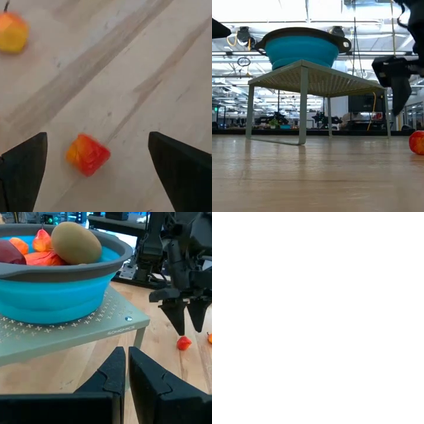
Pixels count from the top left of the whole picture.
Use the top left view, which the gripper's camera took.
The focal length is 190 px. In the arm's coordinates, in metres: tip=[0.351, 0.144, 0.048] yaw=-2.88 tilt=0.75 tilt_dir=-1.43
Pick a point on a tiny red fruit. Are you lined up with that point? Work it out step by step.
Tiny red fruit: pixel (88, 154)
Where the gripper would land if it went straight down: (91, 146)
Gap right in the picture ≈ -0.003 m
Gap up in the picture ≈ -0.006 m
Picture right, in the arm's axes = (cos(yaw), sin(yaw)) = (cos(-2.88), sin(-2.88)) = (-0.966, -0.259)
Picture up, in the arm's axes = (-sin(yaw), cos(yaw)) = (0.259, -0.966)
Move = gap right * picture right + gap up * picture up = -0.003 * (-0.966, -0.259) + (-0.006) * (0.259, -0.966) = (0.001, 0.007) m
New position = tip + move = (0.351, 0.144) + (0.001, 0.007) = (0.352, 0.151) m
Length of the move = sqrt(0.001^2 + 0.007^2) = 0.007 m
Lined up (within 0.02 m)? 0.007 < 0.02, so yes
